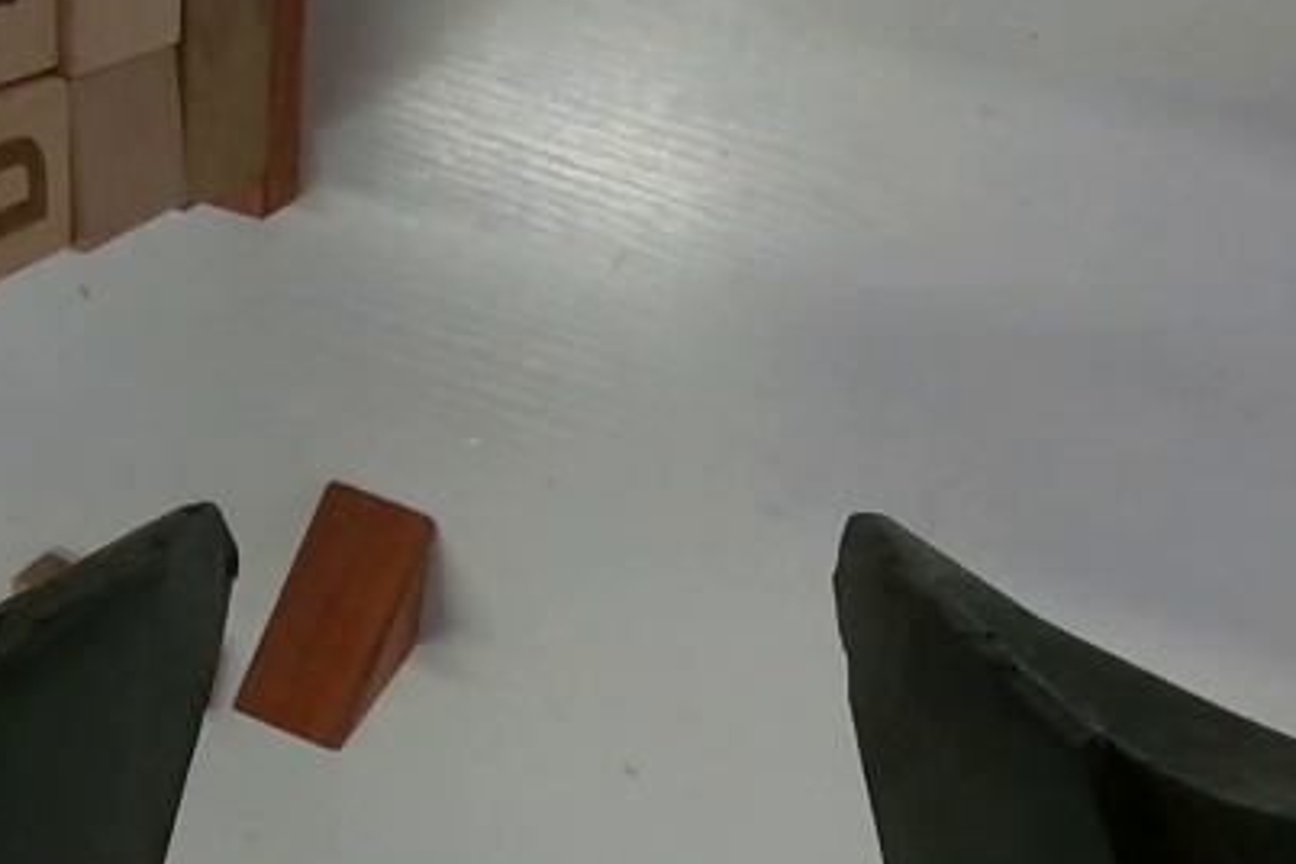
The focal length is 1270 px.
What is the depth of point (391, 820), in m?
0.366
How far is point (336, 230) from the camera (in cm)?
28.5
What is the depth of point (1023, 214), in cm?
23.3
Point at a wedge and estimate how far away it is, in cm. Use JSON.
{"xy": [336, 614], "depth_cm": 30.7}
